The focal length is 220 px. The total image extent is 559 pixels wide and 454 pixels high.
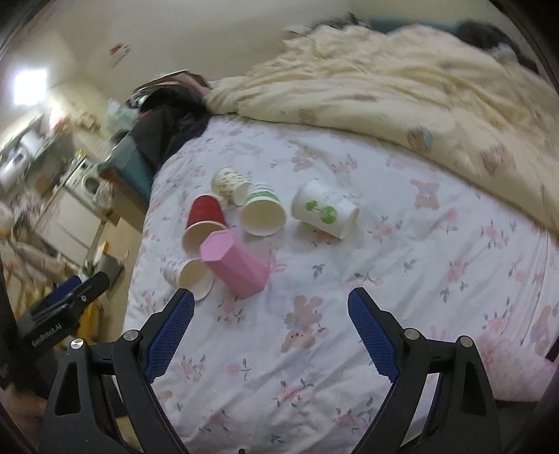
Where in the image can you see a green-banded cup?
(262, 213)

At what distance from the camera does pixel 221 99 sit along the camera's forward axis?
2.624ft

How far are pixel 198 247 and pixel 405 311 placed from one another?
0.33 m

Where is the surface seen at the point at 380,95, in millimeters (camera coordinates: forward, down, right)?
(369, -310, 250)

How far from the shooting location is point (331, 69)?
58.7 cm

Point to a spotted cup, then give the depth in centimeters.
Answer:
(229, 183), 41.9 centimeters

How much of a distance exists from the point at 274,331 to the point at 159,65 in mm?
1795

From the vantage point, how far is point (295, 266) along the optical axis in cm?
30.9

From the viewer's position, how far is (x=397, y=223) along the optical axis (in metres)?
0.27

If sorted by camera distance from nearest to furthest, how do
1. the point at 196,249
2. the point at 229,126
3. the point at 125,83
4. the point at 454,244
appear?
1. the point at 454,244
2. the point at 196,249
3. the point at 229,126
4. the point at 125,83

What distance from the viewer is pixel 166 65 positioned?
1090 millimetres

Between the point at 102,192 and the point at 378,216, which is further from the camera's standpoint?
the point at 102,192

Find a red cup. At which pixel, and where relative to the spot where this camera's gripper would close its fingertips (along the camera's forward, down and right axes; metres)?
[204,222], offset (0.199, -0.052, -0.105)

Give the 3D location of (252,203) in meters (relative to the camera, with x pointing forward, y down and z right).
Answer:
(0.326, -0.043, -0.028)

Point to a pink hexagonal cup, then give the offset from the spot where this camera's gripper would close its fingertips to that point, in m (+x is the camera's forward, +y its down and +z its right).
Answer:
[234, 267], offset (0.138, 0.008, -0.047)

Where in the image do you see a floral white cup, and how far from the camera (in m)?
(190,276), 0.323 m

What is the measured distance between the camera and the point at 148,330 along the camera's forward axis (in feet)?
0.24

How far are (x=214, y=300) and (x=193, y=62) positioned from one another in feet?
5.34

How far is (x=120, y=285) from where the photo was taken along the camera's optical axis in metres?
1.31

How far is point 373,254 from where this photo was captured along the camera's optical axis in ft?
0.88

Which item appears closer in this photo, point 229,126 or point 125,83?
point 229,126

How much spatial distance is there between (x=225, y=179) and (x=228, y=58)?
1.36m
